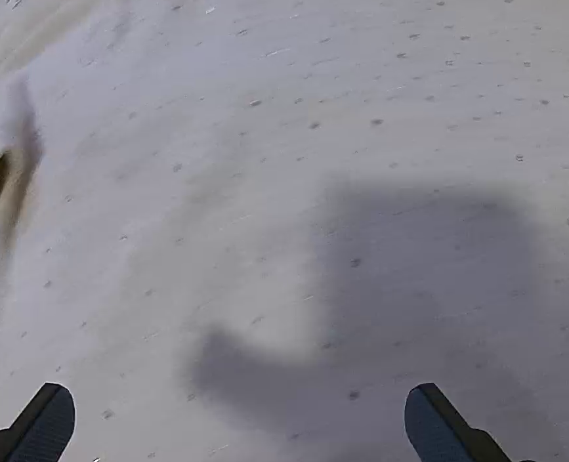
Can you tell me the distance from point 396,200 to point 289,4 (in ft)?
0.498

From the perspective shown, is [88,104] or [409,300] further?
[88,104]

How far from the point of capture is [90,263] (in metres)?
0.198

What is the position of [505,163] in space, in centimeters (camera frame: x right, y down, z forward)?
(10.9, -3.5, 17.6)

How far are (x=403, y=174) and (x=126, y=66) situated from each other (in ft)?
0.631

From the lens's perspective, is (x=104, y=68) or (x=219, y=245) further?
(x=104, y=68)

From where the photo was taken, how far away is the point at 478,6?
21.2 cm

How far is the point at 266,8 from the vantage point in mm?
238

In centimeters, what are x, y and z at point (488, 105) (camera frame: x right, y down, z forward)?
(10.9, -6.8, 18.7)

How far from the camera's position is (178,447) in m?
0.157

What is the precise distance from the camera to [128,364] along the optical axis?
0.575 feet

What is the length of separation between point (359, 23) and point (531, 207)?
0.468 ft

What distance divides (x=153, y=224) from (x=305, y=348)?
3.89 inches

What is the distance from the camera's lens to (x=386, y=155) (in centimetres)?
18.8

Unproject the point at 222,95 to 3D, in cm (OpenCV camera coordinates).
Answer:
(-3.3, -7.8, 21.9)

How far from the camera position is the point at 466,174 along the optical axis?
178mm

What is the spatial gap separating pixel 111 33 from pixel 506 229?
291 mm

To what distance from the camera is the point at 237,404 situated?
16.1 cm

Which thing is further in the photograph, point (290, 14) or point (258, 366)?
point (290, 14)

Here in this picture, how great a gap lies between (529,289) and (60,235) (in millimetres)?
248

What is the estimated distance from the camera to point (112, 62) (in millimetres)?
249
